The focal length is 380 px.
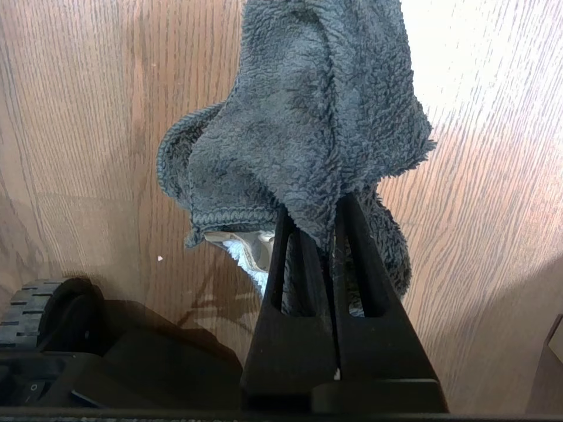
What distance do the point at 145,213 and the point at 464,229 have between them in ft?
1.35

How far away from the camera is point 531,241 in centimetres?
47.7

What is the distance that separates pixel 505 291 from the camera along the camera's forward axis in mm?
510

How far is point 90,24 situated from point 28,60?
0.09 m

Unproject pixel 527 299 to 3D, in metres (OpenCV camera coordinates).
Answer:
(0.336, 0.121, 0.512)

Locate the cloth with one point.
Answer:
(304, 117)

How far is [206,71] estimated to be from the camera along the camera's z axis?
42.3 centimetres

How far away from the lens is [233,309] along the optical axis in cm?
55.1

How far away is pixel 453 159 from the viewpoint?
17.36 inches

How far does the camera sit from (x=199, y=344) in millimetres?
583

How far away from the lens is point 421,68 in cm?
40.3

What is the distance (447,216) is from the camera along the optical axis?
0.47 m

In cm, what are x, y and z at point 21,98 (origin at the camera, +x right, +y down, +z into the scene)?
(-30.6, -13.3, 44.9)

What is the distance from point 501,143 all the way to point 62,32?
506mm

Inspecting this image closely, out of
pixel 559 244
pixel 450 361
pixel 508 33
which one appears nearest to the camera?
pixel 508 33

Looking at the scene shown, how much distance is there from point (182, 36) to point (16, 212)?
32.8 centimetres

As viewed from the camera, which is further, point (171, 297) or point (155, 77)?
point (171, 297)
